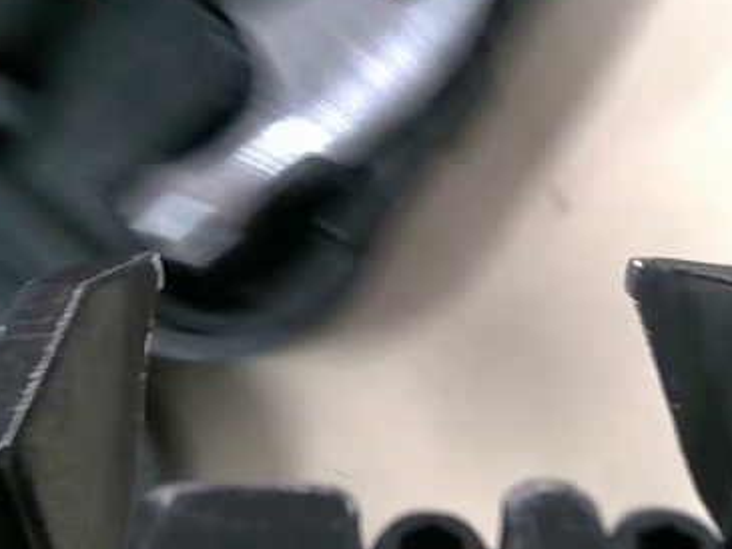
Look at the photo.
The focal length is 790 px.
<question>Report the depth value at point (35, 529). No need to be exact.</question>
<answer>6 centimetres</answer>
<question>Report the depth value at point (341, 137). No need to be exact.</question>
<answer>14 centimetres</answer>
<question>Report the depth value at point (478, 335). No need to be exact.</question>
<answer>15 centimetres</answer>
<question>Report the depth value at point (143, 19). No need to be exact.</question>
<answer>15 centimetres</answer>
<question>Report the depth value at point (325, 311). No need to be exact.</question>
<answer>15 centimetres</answer>
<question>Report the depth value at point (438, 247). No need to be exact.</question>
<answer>15 centimetres</answer>
